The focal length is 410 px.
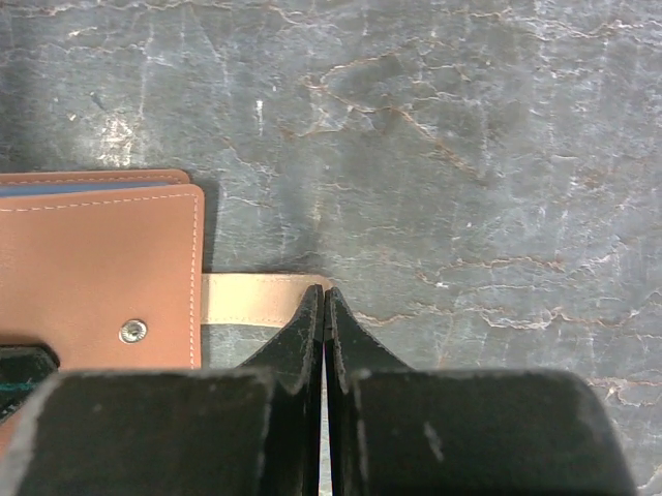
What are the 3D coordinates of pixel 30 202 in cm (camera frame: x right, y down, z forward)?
(-8.4, -1.3, 11.3)

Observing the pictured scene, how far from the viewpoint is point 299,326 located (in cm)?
10.6

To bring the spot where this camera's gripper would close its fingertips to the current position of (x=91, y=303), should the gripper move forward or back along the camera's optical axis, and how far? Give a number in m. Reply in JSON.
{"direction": "back", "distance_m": 0.019}

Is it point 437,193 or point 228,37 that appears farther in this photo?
point 437,193

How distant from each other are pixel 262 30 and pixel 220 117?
0.035 metres

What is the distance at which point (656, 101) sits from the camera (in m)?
0.181

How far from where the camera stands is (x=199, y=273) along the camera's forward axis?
15.2 centimetres

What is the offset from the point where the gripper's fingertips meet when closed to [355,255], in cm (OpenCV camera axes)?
(1.3, -1.5, 2.3)

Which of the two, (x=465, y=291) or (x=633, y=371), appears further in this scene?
(x=633, y=371)

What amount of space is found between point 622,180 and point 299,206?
15.2cm

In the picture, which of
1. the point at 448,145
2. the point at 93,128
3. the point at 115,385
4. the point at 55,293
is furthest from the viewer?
the point at 448,145

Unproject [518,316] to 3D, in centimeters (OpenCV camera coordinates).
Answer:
(9.2, 3.2, 19.5)

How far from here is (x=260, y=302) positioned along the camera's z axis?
167 millimetres

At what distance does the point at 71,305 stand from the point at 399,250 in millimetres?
123

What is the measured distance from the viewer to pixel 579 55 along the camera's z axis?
6.69 inches

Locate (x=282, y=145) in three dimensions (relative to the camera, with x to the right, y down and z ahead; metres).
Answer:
(-0.018, -0.040, 0.157)

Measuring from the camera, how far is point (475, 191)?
17.6cm

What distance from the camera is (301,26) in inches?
5.83

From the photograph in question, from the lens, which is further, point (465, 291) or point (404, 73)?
point (465, 291)

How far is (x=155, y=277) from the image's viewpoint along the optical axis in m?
0.142

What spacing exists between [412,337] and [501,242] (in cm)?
5.9

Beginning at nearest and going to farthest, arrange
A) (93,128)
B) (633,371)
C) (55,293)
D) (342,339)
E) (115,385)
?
1. (115,385)
2. (342,339)
3. (55,293)
4. (93,128)
5. (633,371)

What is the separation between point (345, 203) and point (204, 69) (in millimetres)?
73

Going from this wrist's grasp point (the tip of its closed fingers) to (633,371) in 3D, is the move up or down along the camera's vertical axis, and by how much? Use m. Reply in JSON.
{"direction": "down", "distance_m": 0.048}

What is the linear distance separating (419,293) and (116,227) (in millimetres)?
124

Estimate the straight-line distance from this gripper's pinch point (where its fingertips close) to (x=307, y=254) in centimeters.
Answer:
2.6

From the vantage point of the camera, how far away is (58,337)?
0.126m
